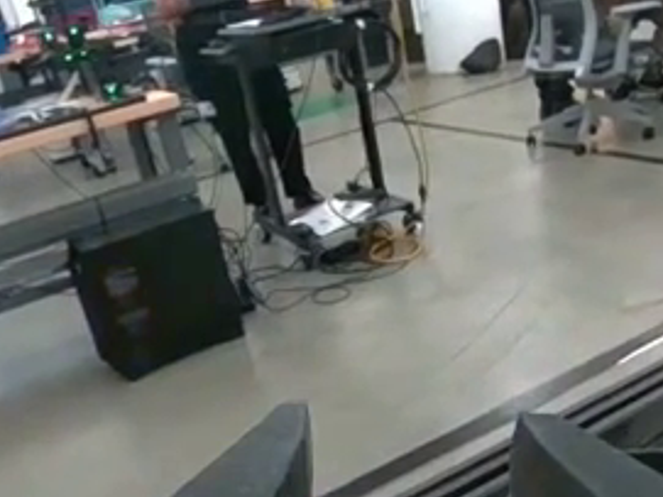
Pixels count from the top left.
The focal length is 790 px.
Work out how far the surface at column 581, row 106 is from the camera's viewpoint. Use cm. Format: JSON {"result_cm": 433.7}
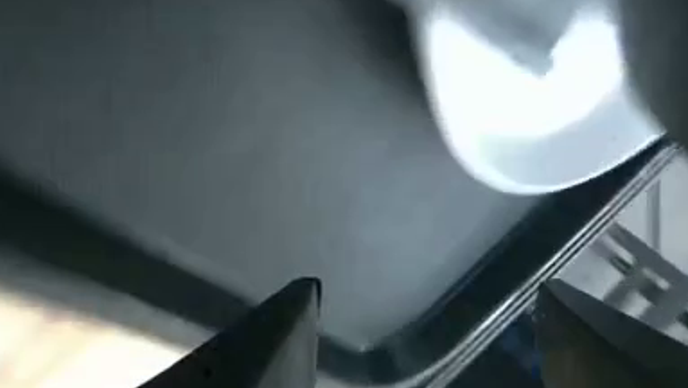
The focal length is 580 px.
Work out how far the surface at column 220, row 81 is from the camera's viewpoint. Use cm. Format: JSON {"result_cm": 17.1}
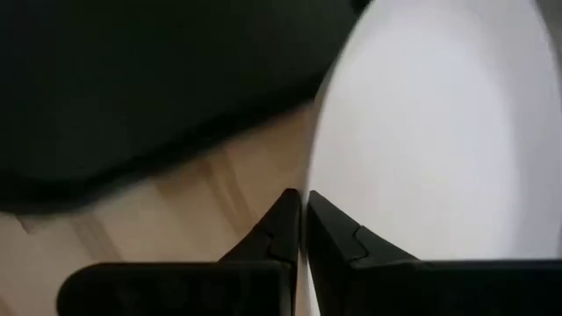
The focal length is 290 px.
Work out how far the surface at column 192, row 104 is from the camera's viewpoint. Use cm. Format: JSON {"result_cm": 22.5}
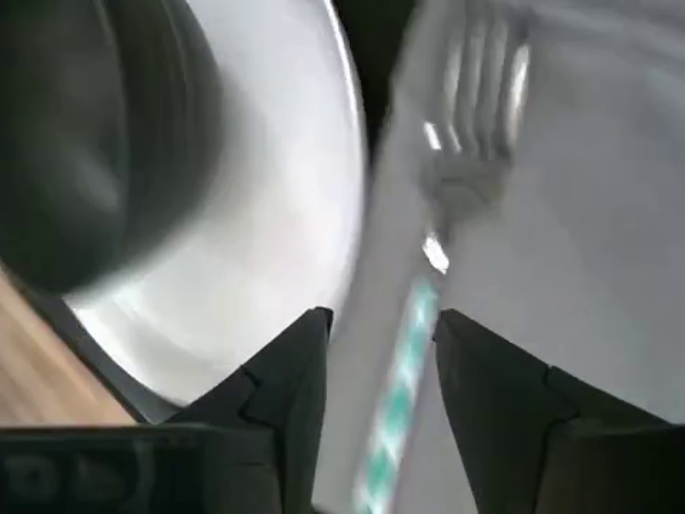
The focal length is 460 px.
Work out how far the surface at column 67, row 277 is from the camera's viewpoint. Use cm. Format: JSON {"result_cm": 20.0}
